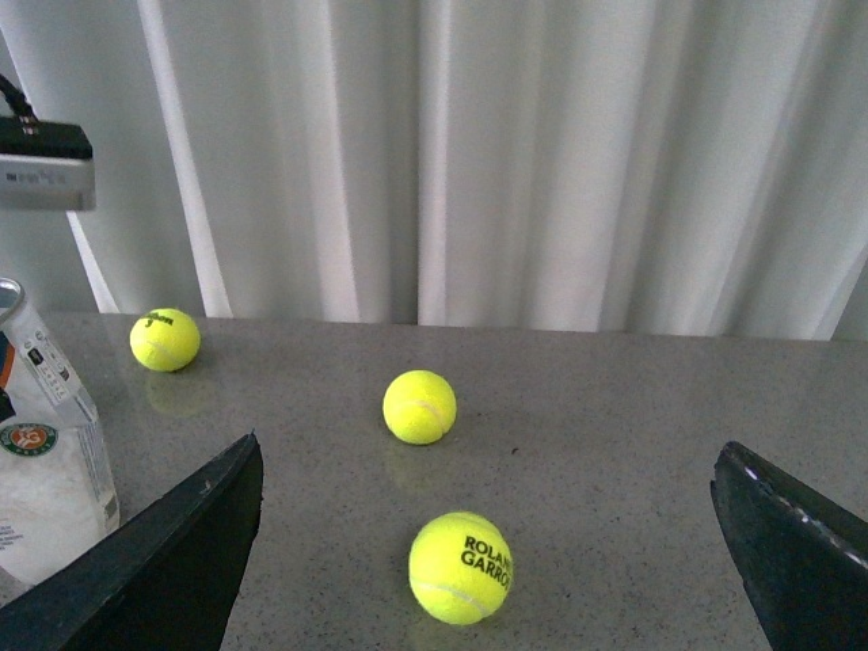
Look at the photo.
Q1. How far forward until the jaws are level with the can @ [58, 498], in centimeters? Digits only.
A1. 15.3

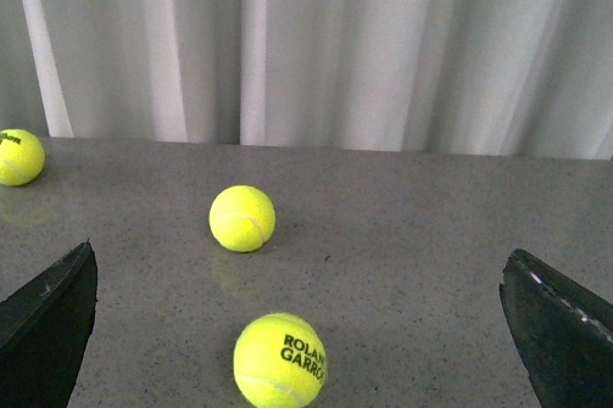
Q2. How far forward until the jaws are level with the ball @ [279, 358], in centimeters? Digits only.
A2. 14.2

